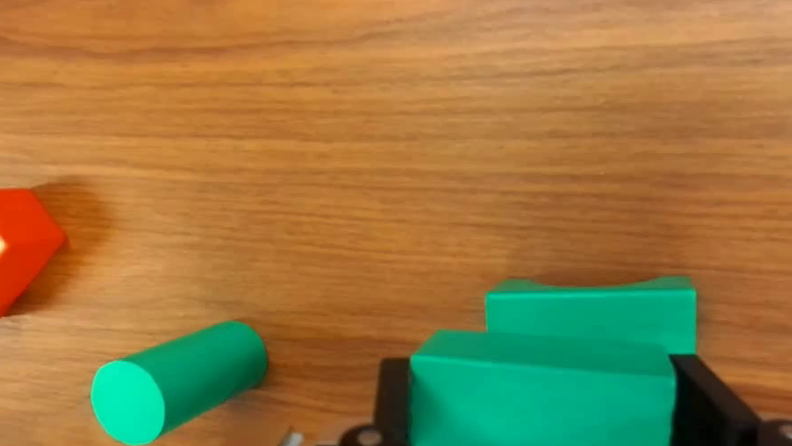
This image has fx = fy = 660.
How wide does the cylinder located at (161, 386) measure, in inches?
About 1.1 inches
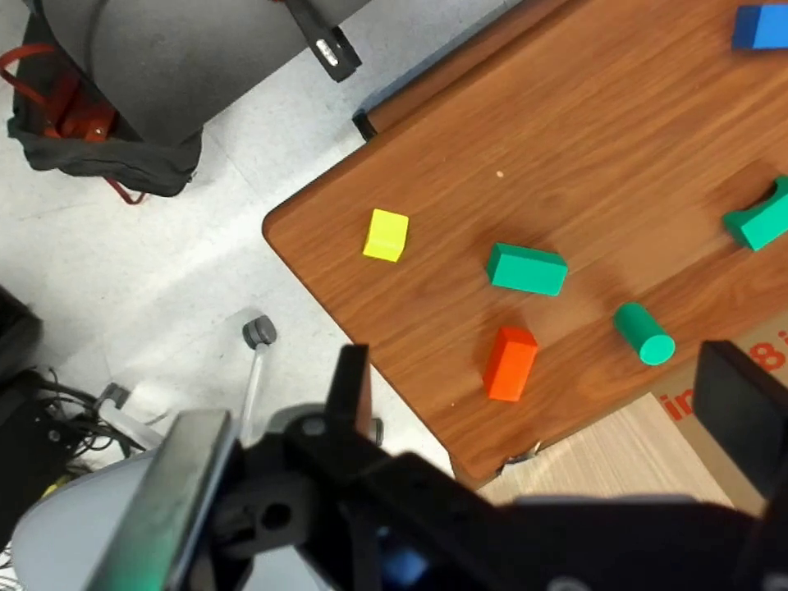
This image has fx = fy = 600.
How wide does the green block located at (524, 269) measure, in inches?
About 1.4 inches
